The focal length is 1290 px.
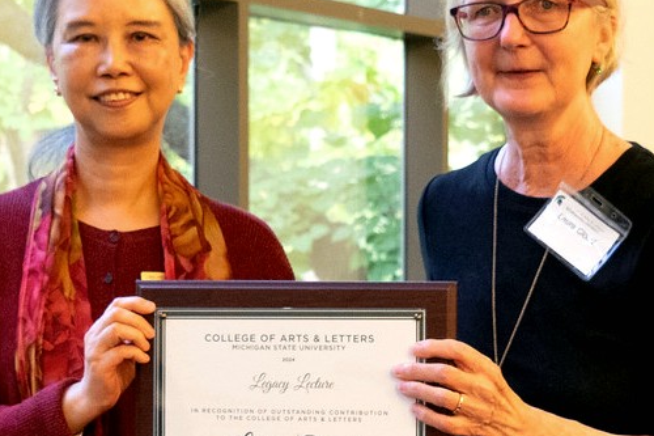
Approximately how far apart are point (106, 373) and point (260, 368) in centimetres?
18

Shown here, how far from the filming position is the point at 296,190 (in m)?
3.50

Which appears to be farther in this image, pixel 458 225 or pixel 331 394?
pixel 458 225

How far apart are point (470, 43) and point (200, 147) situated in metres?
1.38

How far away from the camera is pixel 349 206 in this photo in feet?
12.3

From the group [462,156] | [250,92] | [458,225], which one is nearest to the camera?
[458,225]

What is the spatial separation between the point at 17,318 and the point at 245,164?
1.47 meters

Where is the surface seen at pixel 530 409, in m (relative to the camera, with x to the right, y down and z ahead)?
(0.24, 0.22, 1.50)

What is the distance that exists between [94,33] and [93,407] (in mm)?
448

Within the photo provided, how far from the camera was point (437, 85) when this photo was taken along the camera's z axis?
152 inches

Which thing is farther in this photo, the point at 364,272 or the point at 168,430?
the point at 364,272

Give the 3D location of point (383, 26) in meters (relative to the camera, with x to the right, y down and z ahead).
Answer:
(0.15, -0.52, 3.52)

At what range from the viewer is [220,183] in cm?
297

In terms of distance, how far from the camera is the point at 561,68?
167cm

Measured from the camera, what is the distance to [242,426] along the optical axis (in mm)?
1502

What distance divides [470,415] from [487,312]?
0.90 ft

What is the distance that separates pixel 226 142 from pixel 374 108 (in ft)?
3.17

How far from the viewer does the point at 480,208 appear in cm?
179

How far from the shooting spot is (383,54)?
12.7 ft

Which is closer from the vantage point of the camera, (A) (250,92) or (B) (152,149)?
(B) (152,149)

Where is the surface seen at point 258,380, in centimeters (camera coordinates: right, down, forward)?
(-8, 19, 151)

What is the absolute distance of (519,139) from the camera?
1730 millimetres

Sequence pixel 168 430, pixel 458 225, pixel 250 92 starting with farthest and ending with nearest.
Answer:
pixel 250 92 > pixel 458 225 > pixel 168 430
